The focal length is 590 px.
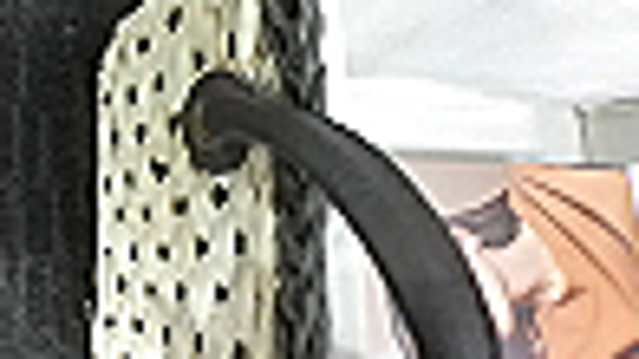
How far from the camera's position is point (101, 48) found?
0.31 metres

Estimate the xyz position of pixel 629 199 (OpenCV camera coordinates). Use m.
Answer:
(0.187, 0.012, 0.356)

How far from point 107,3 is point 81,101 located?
56 millimetres

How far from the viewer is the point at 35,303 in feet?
0.95

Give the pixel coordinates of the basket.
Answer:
[211,257]

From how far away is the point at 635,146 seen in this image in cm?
42.7

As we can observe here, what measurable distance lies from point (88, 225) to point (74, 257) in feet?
0.06

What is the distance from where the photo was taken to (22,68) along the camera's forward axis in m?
0.29

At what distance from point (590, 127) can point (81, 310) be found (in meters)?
0.38

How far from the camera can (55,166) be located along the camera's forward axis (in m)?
0.29

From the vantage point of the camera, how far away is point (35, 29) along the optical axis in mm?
291

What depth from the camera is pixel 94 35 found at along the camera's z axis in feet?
1.01

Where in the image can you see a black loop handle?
(394, 238)

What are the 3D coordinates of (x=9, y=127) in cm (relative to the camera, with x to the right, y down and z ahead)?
(-15.2, -2.6, 28.4)

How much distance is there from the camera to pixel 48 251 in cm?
29.3
